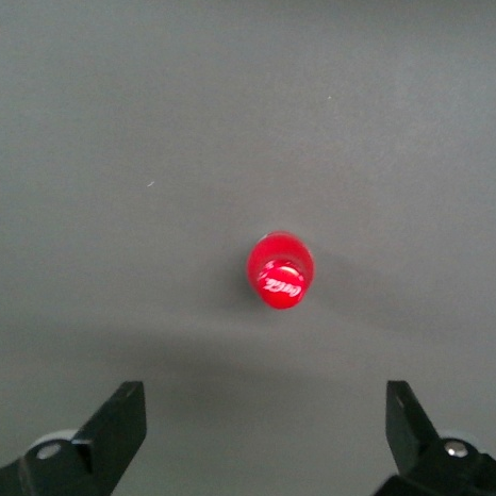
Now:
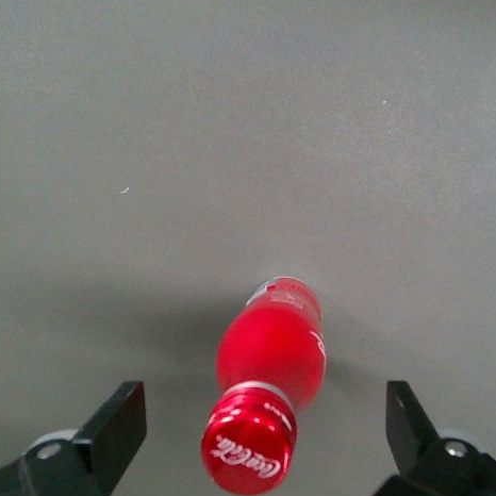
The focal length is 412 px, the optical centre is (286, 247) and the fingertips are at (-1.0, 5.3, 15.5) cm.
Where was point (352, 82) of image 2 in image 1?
[305, 86]
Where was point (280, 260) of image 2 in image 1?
[271, 219]
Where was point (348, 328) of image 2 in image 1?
[329, 261]
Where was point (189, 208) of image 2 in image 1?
[200, 190]
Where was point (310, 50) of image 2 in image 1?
[272, 67]
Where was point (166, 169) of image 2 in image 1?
[179, 164]
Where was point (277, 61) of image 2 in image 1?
[250, 77]
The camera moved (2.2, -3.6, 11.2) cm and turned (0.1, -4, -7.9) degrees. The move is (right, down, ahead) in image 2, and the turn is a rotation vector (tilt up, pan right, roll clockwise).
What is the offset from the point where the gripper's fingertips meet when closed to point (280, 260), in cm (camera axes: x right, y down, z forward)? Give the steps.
Same point in image 1: (271, 219)
Lens distortion: small
Without the rotation = (271, 219) rotated by (-0.1, 4, 7.9) degrees = (304, 220)
Shift in y = 220 - 260 = -40 px
Pixels from centre = 220 - 247 = -27 px
Depth = (focal length × move down - pixels from centre × move ahead) / shift = (412 × (-3.6) - (-27) × 11.2) / (-40) = (-1483.2 - (-302.4)) / (-40) = -1180.8 / (-40) = 29.5 cm
Right of the camera = (x - centre x) × depth / focal length = (280 - 286) × 29.5 / 412 = -0.4 cm
Down from the camera = (y - centre y) × depth / focal length = (260 - 247) × 29.5 / 412 = 0.9 cm
Offset = (right, down, depth) - fingertips = (-0.4, 0.9, 29.5) - (-1.0, 5.3, 15.5) = (0.6, -4.4, 14.0) cm
Would the fingertips close on that exact spot? no
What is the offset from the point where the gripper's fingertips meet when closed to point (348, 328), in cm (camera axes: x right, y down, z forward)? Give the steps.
Same point in image 1: (329, 261)
Lens distortion: small
Without the rotation = (329, 261) rotated by (-0.1, 4, 7.9) degrees = (356, 270)
Shift in y = 270 - 328 = -58 px
Pixels from centre = 270 - 247 = 23 px
Depth = (focal length × move down - pixels from centre × move ahead) / shift = (412 × (-3.6) - 23 × 11.2) / (-58) = (-1483.2 - 257.6) / (-58) = -1740.8 / (-58) = 30.0 cm
Right of the camera = (x - centre x) × depth / focal length = (348 - 286) × 30.0 / 412 = 4.5 cm
Down from the camera = (y - centre y) × depth / focal length = (328 - 247) × 30.0 / 412 = 5.9 cm
Offset = (right, down, depth) - fingertips = (4.5, 5.9, 30.0) - (-1.0, 5.3, 15.5) = (5.5, 0.6, 14.5) cm
Would the fingertips close on that exact spot? no
